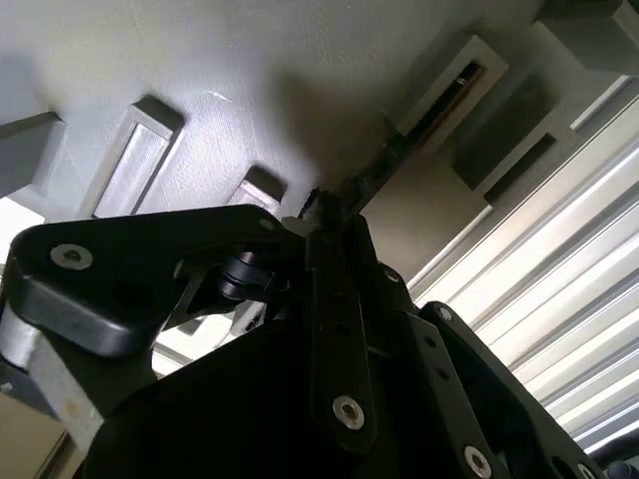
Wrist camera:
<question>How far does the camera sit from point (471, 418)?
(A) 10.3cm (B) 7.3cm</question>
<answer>B</answer>
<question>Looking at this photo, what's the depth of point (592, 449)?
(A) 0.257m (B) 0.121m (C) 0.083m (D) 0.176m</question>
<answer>A</answer>
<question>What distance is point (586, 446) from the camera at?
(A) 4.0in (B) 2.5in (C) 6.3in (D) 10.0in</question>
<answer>D</answer>
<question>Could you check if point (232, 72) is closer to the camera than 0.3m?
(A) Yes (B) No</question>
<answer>A</answer>
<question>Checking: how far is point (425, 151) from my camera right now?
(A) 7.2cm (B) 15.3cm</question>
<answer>B</answer>
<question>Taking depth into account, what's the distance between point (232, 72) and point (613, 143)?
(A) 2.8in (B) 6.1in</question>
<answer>B</answer>
